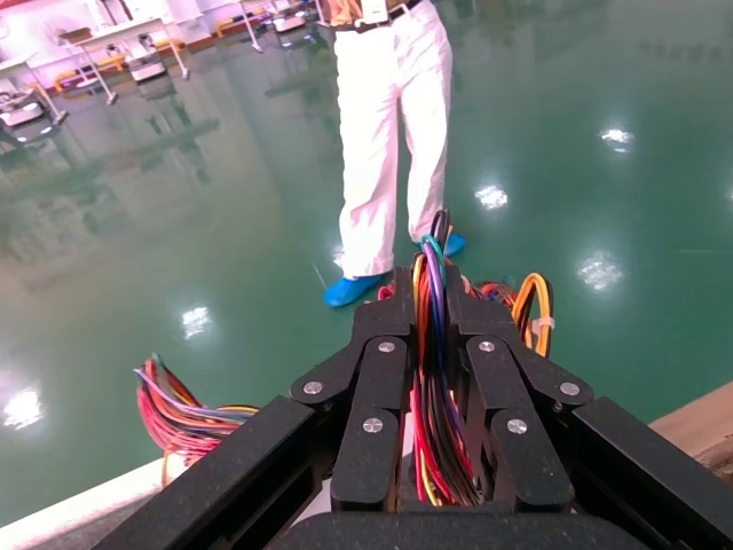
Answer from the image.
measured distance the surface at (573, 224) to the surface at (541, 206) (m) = 0.19
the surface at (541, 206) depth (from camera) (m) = 2.15
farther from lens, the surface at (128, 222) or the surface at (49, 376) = surface at (128, 222)
